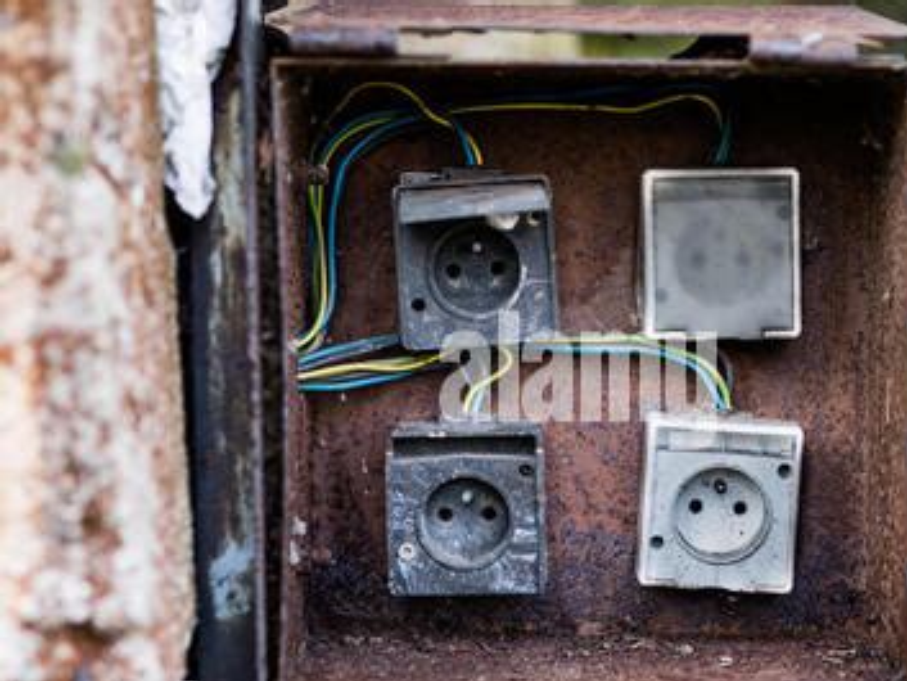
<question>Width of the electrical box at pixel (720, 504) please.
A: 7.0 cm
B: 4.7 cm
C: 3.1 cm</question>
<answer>A</answer>
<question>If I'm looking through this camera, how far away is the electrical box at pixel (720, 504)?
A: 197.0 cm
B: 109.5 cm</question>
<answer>B</answer>
